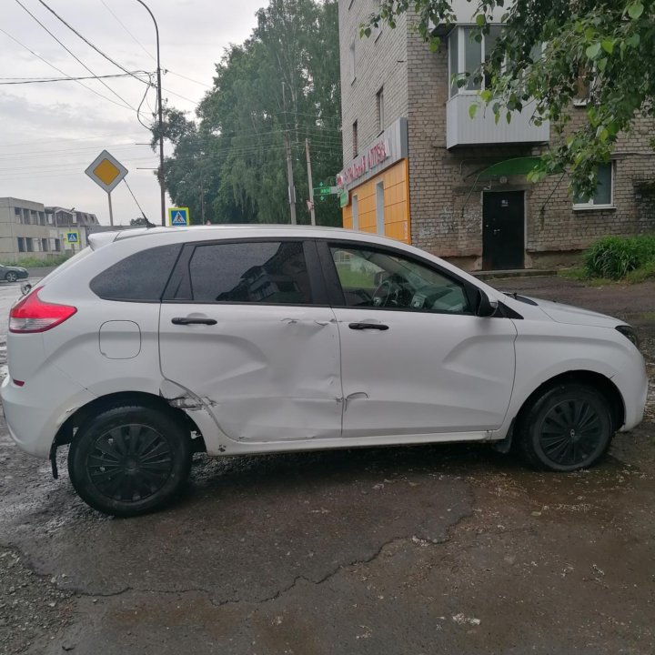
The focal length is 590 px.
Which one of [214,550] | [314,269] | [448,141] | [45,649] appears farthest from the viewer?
[448,141]

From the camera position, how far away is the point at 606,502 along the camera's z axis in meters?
3.49

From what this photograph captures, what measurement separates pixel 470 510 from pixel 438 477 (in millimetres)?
491

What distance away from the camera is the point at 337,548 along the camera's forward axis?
10.0 ft

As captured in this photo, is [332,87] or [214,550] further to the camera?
[332,87]

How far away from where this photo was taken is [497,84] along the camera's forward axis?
5250mm

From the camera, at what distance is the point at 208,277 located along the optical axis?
11.5 ft

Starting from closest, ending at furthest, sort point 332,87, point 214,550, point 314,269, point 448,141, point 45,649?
point 45,649 < point 214,550 < point 314,269 < point 448,141 < point 332,87

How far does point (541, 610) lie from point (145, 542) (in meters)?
2.00

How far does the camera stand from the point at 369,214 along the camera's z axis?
21234mm

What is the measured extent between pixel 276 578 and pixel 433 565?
768mm

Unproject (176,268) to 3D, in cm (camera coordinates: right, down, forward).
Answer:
(-89, -35, 349)

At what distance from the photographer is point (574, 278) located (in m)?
15.1

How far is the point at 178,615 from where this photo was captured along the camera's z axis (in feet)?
8.42

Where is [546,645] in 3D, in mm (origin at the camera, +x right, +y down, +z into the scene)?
(861, 1252, 2326)

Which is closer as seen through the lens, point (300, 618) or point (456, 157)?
point (300, 618)

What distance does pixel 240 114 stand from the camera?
37.1m

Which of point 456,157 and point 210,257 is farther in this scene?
point 456,157

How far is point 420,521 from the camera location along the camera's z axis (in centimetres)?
330

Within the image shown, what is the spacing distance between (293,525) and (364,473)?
32.1 inches

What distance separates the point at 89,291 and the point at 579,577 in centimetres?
294

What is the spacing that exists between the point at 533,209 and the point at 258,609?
53.1 ft

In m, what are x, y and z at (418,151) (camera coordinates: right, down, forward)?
(2.51, -4.83, 16.20)
